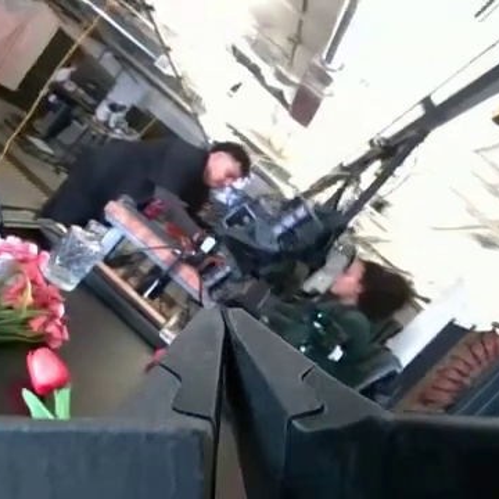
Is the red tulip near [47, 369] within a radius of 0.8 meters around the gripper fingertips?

yep

